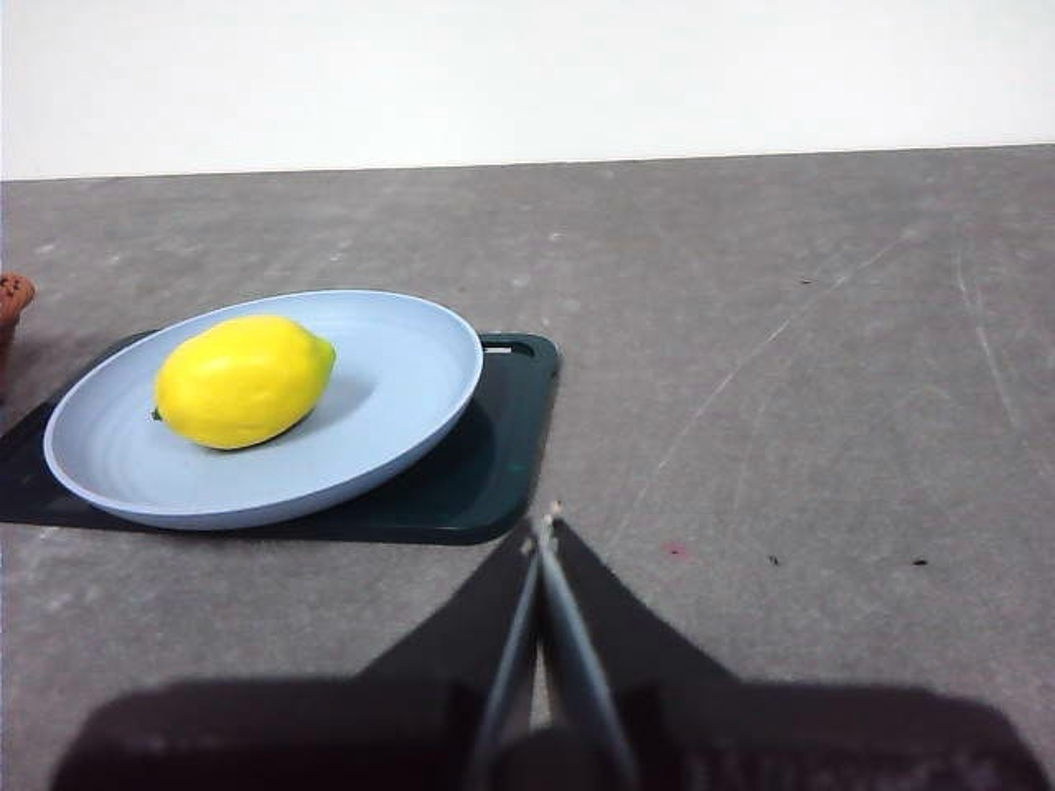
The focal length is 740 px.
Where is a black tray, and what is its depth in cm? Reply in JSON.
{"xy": [480, 478], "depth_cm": 32.6}
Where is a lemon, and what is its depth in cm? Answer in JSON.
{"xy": [241, 379], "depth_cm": 32.5}
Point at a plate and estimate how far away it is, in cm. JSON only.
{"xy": [398, 397], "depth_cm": 38.0}
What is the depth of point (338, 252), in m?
0.574
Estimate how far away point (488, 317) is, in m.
0.469
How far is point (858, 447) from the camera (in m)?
0.335
